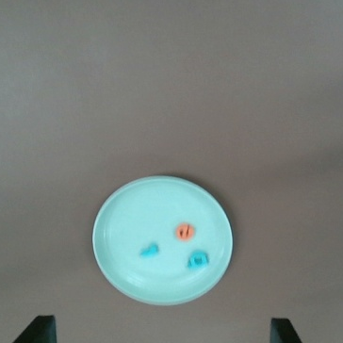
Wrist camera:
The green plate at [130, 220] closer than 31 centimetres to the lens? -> No
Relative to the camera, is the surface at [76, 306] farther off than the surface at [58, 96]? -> Yes
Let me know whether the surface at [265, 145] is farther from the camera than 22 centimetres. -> Yes
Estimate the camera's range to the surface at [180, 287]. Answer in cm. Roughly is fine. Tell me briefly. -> The surface at [180, 287] sits 54 centimetres from the camera.
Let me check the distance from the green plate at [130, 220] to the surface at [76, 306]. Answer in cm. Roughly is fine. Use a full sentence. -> Measured in 3D, the distance from the green plate at [130, 220] to the surface at [76, 306] is 18 centimetres.
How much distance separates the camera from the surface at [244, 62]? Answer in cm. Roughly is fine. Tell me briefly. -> The surface at [244, 62] is at a depth of 46 centimetres.
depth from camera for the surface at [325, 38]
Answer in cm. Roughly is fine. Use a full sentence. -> The distance from the camera to the surface at [325, 38] is 45 centimetres.
